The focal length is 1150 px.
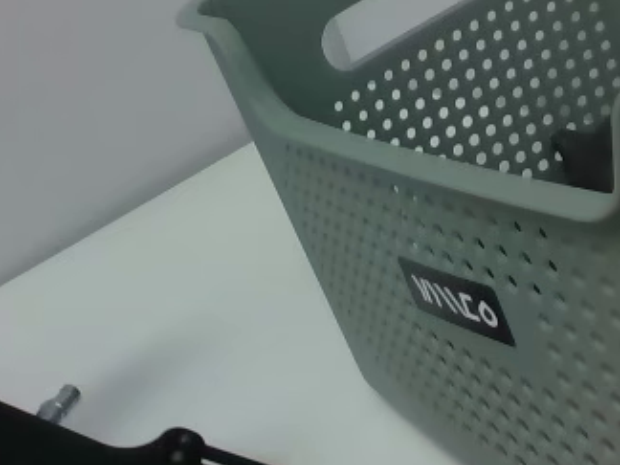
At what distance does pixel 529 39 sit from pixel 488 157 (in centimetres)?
6.0

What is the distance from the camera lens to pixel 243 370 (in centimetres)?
60.4

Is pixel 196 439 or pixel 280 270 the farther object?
pixel 280 270

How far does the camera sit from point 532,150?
59.1 centimetres

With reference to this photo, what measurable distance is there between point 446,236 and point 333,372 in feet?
0.738

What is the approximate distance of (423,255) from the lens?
38.0 centimetres

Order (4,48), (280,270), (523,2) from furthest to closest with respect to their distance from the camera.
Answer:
(4,48) > (280,270) > (523,2)

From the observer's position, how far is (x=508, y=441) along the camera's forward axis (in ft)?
1.320

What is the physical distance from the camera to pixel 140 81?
2.934 ft

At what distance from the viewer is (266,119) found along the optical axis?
42.6 cm

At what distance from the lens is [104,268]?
79.8cm

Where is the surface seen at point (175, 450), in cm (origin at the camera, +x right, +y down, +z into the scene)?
(-5.2, 8.4, 44.5)

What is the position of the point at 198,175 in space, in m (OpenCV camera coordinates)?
(-0.087, -0.045, 0.895)

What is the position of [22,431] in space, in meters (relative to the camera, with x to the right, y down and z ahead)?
(-0.112, 0.078, 0.446)

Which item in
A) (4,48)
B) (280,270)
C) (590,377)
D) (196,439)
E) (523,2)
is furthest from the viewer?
(4,48)

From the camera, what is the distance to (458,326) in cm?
38.6

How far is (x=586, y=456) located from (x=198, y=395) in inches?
11.05

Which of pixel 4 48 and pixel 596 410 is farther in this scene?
pixel 4 48

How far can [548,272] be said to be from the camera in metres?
0.319

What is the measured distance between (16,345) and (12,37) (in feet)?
0.787

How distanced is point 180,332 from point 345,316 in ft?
0.641

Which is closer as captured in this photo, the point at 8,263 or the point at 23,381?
the point at 23,381

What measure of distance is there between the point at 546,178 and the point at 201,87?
1.288 feet
